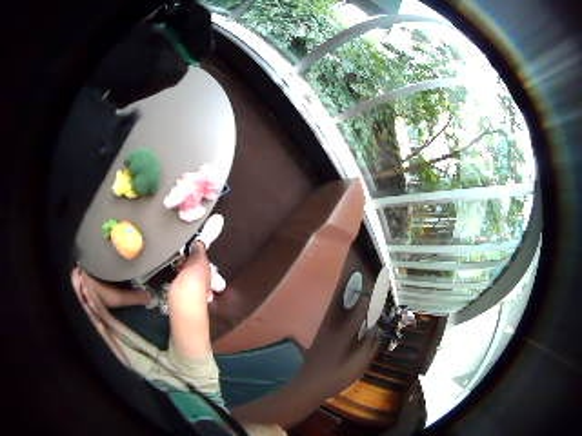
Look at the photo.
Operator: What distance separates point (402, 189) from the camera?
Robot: 1403 millimetres
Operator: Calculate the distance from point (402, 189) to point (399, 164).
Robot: 367 millimetres
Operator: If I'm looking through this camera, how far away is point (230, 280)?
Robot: 799 millimetres
